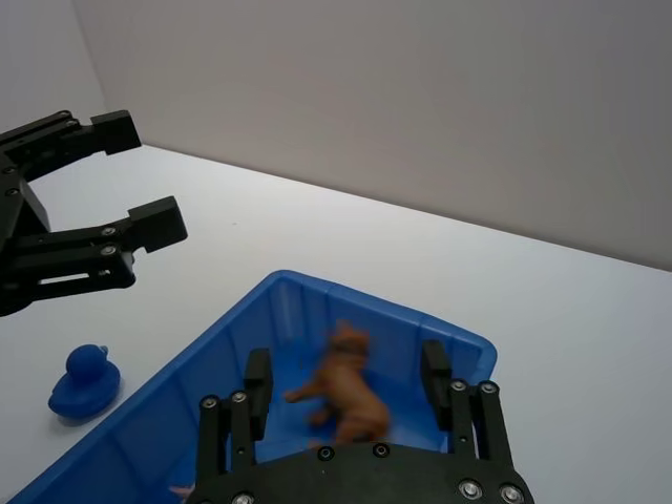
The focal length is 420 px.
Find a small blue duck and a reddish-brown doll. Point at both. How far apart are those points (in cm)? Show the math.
Small blue duck: at (85, 383), depth: about 31.1 cm
Reddish-brown doll: at (347, 397), depth: about 27.8 cm
Gap in the image plane: about 19.7 cm
Depth gap = 31.1 - 27.8 = 3.3 cm
Total distance = sqrt(gap in the image plane^2 + depth gap^2) = sqrt(19.7^2 + 3.3^2) = 20.0 cm
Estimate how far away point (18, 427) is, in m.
0.310
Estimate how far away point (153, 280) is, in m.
0.451
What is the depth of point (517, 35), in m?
0.397
